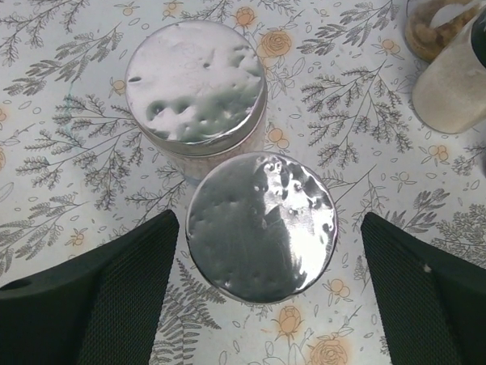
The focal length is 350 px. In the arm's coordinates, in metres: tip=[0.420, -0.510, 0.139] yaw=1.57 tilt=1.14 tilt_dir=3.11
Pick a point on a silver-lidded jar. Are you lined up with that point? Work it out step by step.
Silver-lidded jar: at (260, 217)
Where the gripper would land if it went straight down: (270, 218)
Gap right in the image ~ -0.005 m
Gap up in the image ~ -0.003 m
Image right, in the arm's axes = (cos(yaw), sin(yaw)) = (cos(1.57), sin(1.57)) = (0.001, 1.000)
Image up, in the arm's axes = (-sin(yaw), cos(yaw)) = (-1.000, 0.001)
Move = gap right * image right + gap up * image up = -0.005 * (0.001, 1.000) + (-0.003) * (-1.000, 0.001) = (0.003, -0.005) m
Goal = tip + move = (0.420, -0.510) + (0.003, -0.005) = (0.423, -0.515) m
Distance to move = sqrt(0.003**2 + (-0.005)**2) = 0.006 m
Lined up (within 0.02 m)? 0.006 < 0.02, so yes
